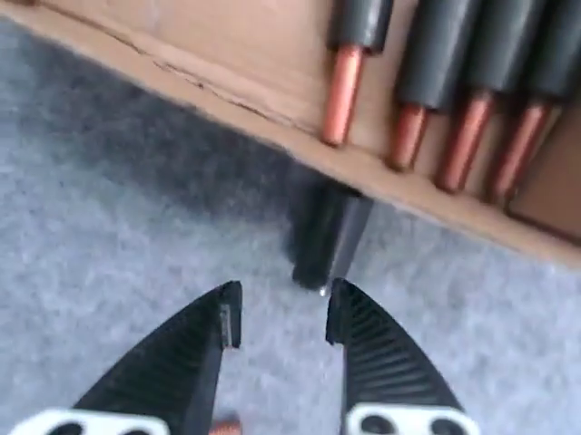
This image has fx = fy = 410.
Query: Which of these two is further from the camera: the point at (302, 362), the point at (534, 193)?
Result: point at (302, 362)
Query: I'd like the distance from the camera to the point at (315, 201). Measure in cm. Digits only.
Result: 15.0
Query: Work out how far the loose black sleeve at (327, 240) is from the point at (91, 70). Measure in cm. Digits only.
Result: 10.3
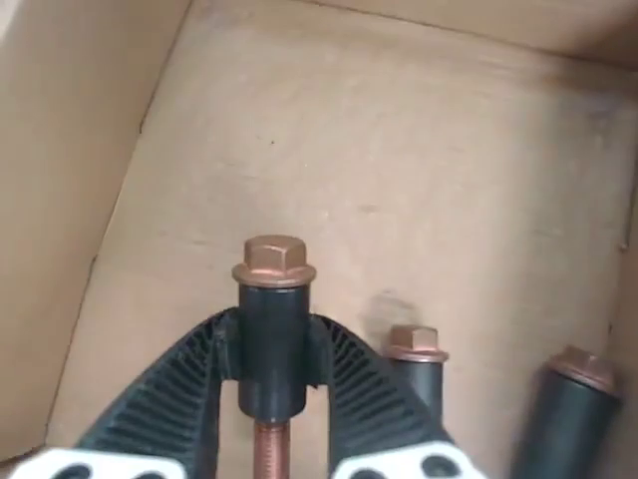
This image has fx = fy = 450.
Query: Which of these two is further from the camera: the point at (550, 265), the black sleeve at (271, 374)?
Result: point at (550, 265)
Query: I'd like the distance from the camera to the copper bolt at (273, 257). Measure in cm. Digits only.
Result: 11.2
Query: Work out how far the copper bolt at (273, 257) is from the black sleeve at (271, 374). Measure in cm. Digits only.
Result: 3.0
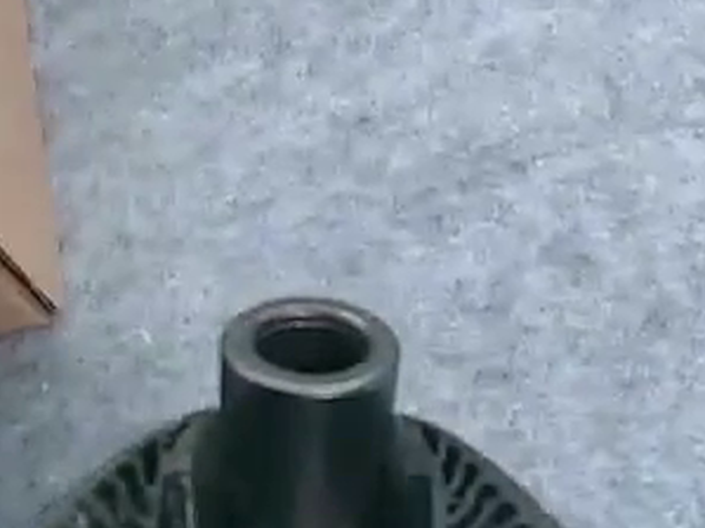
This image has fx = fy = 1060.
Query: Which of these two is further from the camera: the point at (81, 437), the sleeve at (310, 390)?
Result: point at (81, 437)
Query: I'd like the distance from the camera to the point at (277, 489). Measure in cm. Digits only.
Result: 11.5
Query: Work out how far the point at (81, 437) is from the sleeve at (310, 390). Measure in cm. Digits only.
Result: 11.9
